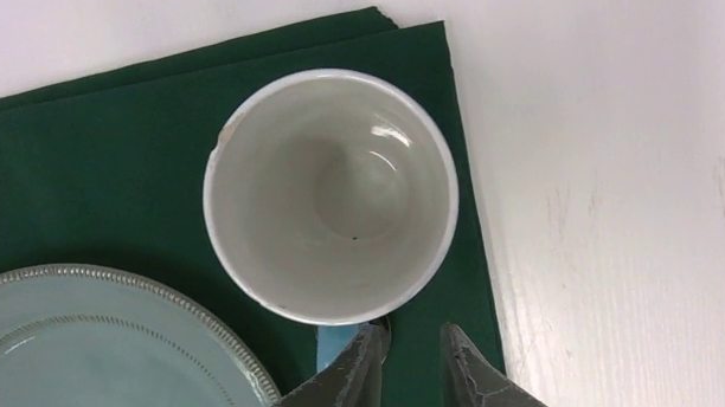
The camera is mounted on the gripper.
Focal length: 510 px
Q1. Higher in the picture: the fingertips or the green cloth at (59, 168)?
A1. In the picture, the green cloth at (59, 168) appears higher than the fingertips.

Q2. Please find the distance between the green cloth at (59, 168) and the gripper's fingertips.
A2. Distance is 0.225 m.

